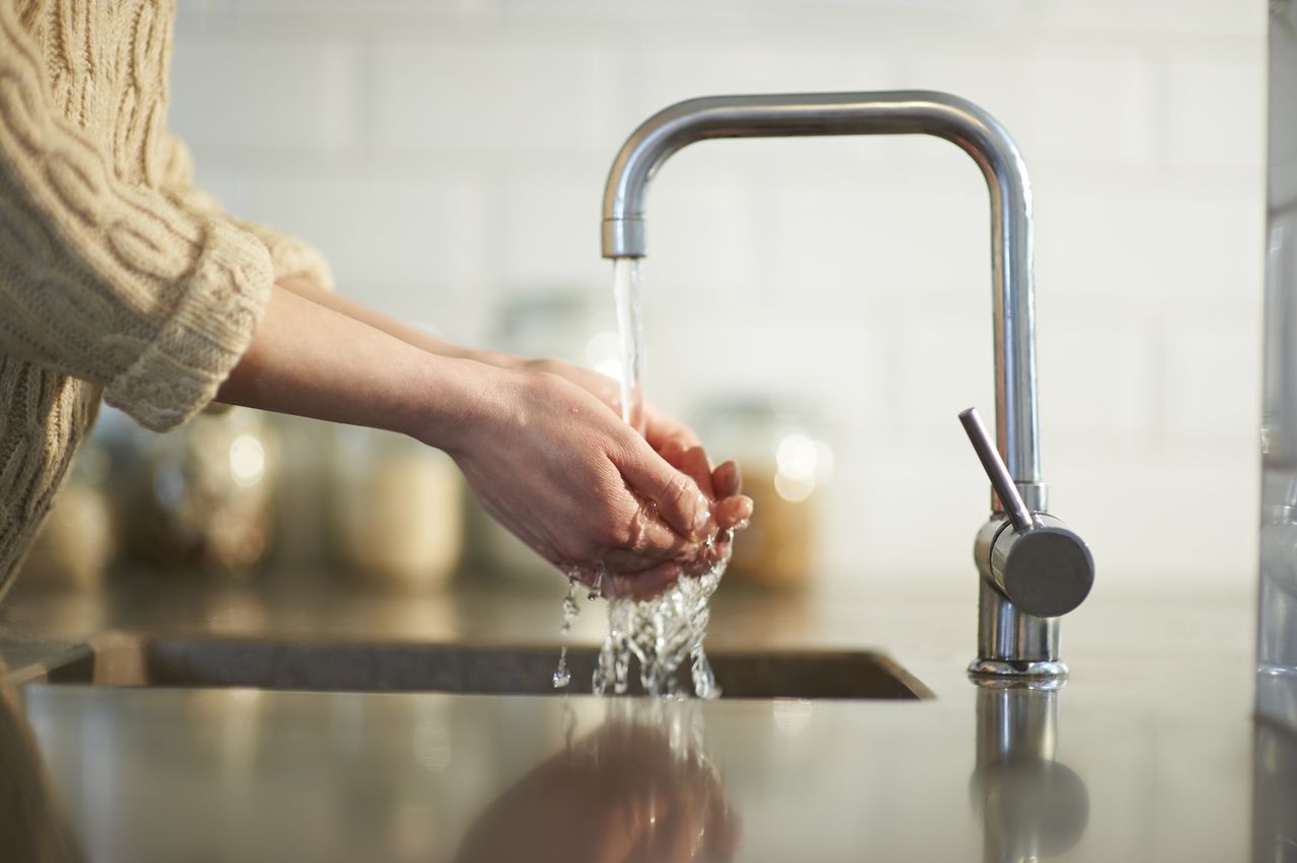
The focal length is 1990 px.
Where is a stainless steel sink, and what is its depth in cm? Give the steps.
Location: (458, 672)
Endpoints: (30, 678), (925, 691)
Span in pixels = sqrt((925 - 30)^2 + (691 - 678)^2) = 895 px
Actual span ≈ 50.5 cm
Depth = focal length * actual span / span in pixels = 1990 * 50.5 / 895 = 112.3 cm
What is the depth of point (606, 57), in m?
1.484
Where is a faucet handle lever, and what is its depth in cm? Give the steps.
Location: (997, 472)
Endpoints: (965, 411), (1027, 530)
Span in pixels = sqrt((1027 - 965)^2 + (530 - 411)^2) = 134 px
Actual span ≈ 6.2 cm
Depth = focal length * actual span / span in pixels = 1990 * 6.2 / 134 = 92.1 cm
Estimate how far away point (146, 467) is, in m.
1.413
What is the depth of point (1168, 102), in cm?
149.7
